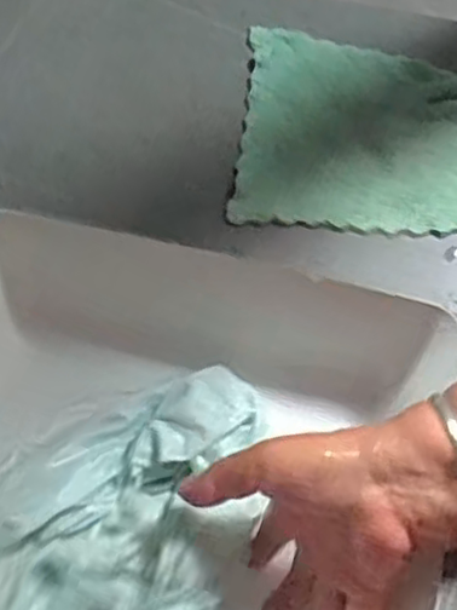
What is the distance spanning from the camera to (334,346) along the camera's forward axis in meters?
0.57

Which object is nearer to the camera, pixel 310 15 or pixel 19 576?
pixel 19 576

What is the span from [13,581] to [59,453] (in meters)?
0.09

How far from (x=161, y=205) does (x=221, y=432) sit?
15.4 centimetres

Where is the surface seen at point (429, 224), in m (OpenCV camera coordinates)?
(0.128, -0.052, 0.520)

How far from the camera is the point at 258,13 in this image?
0.59 meters

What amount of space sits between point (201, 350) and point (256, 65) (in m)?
0.21

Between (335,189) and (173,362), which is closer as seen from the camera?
(335,189)

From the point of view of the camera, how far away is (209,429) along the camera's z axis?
21.53 inches

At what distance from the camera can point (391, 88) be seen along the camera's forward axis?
54.9cm

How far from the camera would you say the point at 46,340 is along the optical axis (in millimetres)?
606

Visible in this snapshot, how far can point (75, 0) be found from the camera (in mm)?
594

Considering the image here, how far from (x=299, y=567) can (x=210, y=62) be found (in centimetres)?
34.5

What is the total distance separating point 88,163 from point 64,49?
0.320ft

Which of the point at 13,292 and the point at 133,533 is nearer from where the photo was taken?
the point at 133,533

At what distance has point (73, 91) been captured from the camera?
573 mm

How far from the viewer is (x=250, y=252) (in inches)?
20.73

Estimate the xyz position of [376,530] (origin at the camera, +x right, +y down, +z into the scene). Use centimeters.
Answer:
(7.5, 11.3, 43.1)

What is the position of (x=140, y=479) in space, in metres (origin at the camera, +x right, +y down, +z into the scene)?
(-0.058, 0.113, 0.556)

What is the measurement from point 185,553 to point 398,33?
0.38 meters

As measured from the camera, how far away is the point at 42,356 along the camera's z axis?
60.5cm
